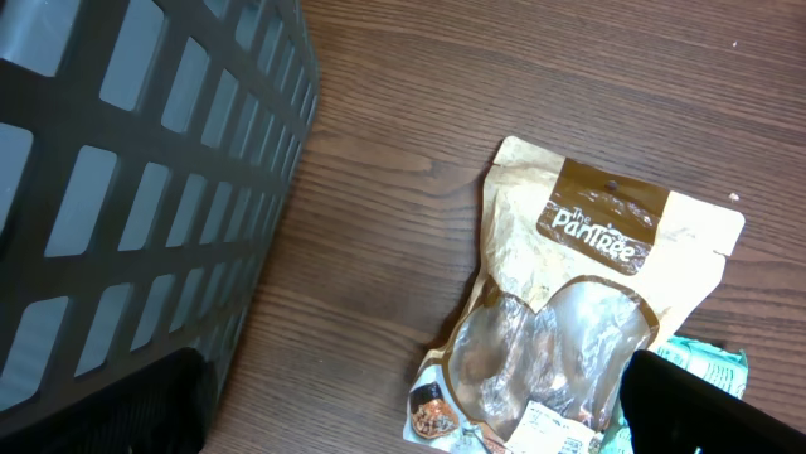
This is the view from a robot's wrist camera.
The horizontal offset in the image from the tool tip to the snack pouch at (568, 329) is 4.2 inches to the right.
Projected onto the approach axis, the distance from the fingertips to the snack pouch at (568, 329) comes to 5.3 inches.
